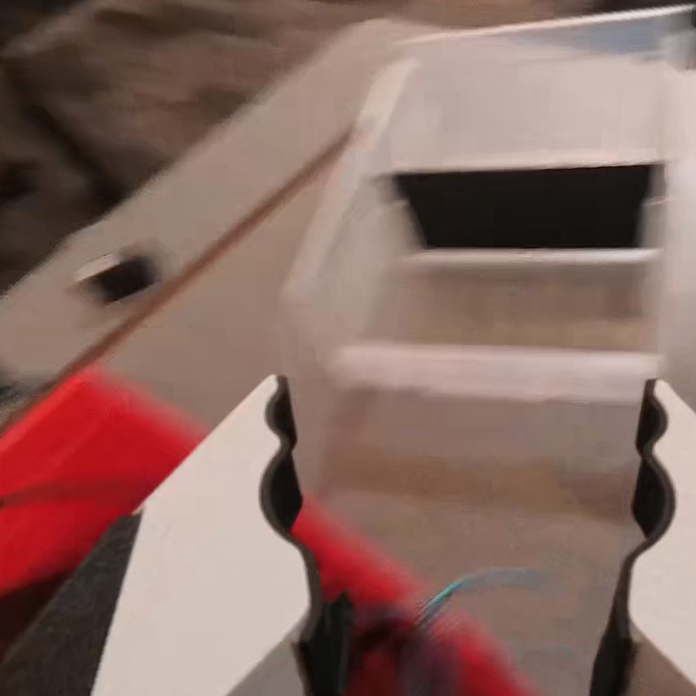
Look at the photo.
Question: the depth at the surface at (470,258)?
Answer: 45.1 centimeters.

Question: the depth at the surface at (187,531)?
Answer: 8.8 centimeters.

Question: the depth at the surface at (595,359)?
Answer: 29.2 centimeters.

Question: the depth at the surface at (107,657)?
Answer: 6.9 centimeters.

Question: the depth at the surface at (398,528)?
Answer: 32.5 centimeters.

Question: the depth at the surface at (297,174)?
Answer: 61.8 centimeters.

